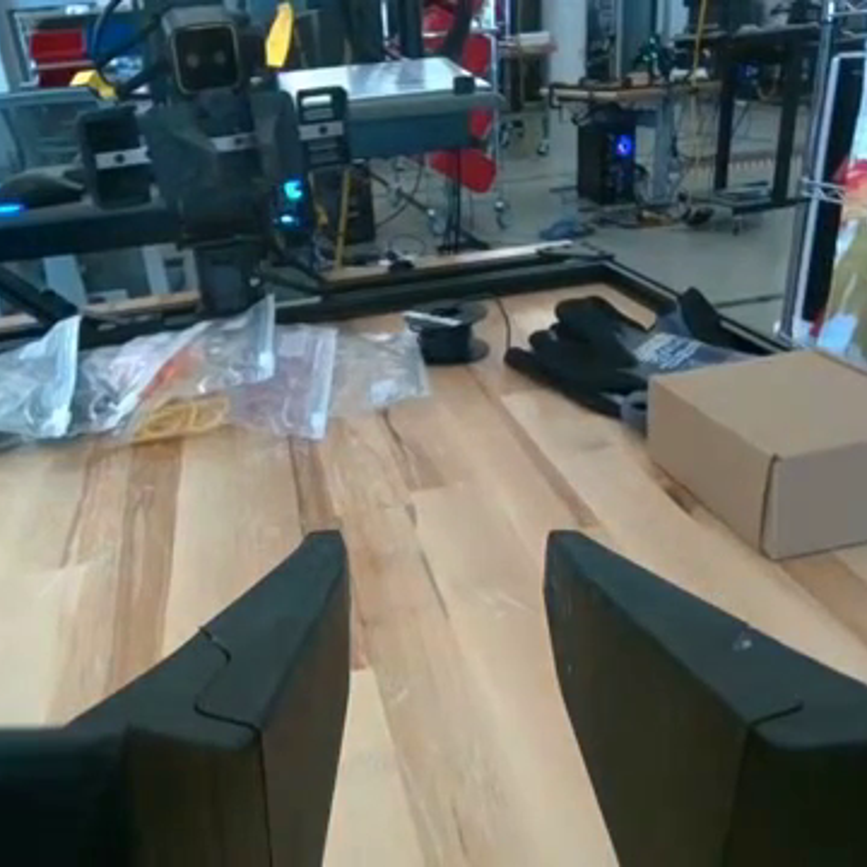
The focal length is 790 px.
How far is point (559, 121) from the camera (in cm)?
430.8
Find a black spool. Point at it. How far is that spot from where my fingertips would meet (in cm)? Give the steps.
Where the fingertips would meet: pixel (453, 567), depth ~ 10.9 cm
Black spool: pixel (451, 348), depth ~ 61.9 cm
Forward = object depth - fingertip depth = 61.9 - 10.9 = 51.0 cm
Right of the fingertips ~ 4.8 cm
Down from the fingertips ~ -8.6 cm
Total distance = sqrt(forward**2 + right**2 + down**2) = sqrt(51.0**2 + 4.8**2 + (-8.6)**2) = 51.9 cm
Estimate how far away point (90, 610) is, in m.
0.374
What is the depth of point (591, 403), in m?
0.525
